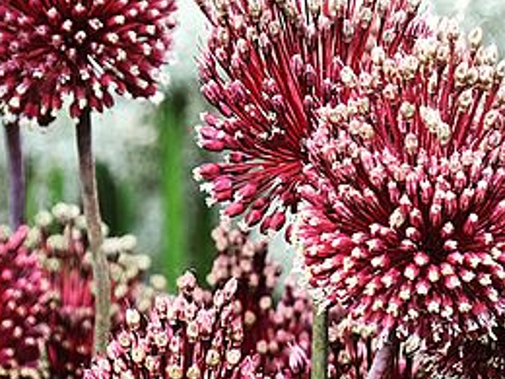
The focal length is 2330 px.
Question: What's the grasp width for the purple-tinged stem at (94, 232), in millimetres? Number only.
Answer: 4

